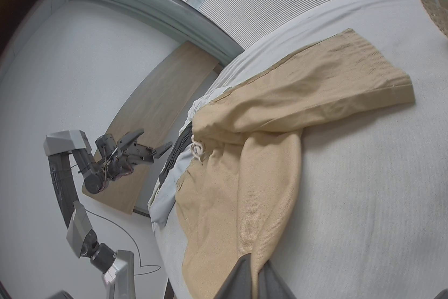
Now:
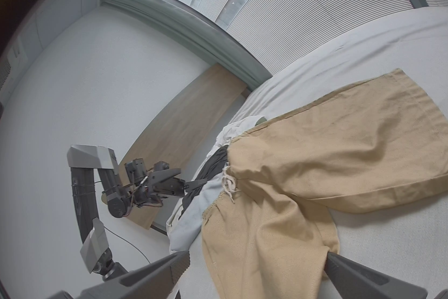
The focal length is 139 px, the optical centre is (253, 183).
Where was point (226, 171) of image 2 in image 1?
[194, 138]
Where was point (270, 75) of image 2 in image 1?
[242, 50]
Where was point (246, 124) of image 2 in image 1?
[214, 95]
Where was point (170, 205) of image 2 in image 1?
[150, 187]
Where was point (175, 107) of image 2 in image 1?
[145, 89]
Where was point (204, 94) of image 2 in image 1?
[175, 72]
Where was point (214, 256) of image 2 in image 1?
[186, 213]
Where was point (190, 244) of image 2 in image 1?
[167, 213]
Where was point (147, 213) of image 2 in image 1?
[128, 198]
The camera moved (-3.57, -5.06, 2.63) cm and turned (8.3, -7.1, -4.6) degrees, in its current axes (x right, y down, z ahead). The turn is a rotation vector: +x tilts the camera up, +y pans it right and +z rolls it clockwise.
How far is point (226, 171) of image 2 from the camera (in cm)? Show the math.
In image 1: (194, 138)
Lens distortion: too large to triangulate
Estimated depth ≈ 36.6 cm
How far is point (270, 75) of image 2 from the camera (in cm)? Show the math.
In image 1: (242, 50)
Lens distortion: too large to triangulate
Estimated depth ≈ 106.1 cm
